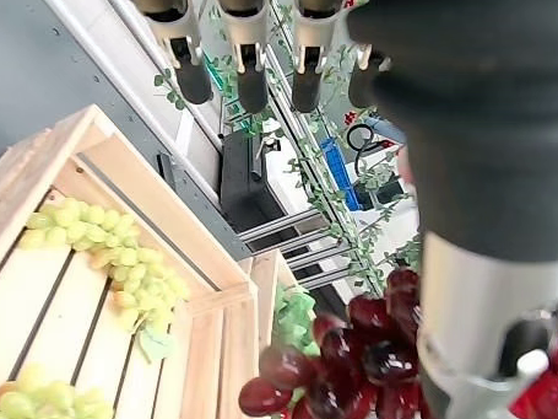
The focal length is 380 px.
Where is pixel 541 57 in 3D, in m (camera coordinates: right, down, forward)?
(0.032, -0.019, 0.047)

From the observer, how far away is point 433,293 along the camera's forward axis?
75 mm

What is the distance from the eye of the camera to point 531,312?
66 millimetres

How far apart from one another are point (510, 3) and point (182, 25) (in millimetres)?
110

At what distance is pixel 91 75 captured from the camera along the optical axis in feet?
2.215

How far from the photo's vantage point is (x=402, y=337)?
149 millimetres

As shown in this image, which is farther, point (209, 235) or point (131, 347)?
point (209, 235)

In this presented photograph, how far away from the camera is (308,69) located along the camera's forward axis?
175mm

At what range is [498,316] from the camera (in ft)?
0.220

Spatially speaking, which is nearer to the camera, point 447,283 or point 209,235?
point 447,283

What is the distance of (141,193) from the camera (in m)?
0.490

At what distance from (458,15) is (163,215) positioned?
50.2 cm

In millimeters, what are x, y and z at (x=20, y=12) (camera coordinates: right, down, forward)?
(-377, -285, 577)

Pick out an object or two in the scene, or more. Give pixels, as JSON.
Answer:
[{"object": "red grapes", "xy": [330, 379]}]

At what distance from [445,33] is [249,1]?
93 millimetres

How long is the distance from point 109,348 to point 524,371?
17.40 inches

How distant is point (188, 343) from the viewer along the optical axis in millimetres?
567
